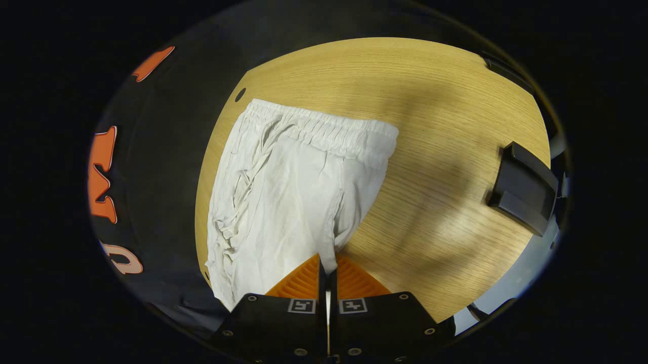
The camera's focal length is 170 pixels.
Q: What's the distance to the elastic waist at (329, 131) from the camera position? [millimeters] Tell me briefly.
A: The camera is separated from the elastic waist at (329, 131) by 152 mm.
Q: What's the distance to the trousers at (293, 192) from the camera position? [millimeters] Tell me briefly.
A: The camera is separated from the trousers at (293, 192) by 169 mm.
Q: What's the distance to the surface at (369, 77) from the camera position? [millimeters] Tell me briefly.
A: The camera is separated from the surface at (369, 77) by 139 mm.
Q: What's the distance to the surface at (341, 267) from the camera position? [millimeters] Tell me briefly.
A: The camera is separated from the surface at (341, 267) by 110 mm.
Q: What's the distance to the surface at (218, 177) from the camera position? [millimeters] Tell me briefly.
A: The camera is separated from the surface at (218, 177) by 305 mm.
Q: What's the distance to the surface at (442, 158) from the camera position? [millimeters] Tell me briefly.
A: The camera is separated from the surface at (442, 158) by 99 mm.
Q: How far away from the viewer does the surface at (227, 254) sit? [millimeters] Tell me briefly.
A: The distance between the lens and the surface at (227, 254) is 246 mm.
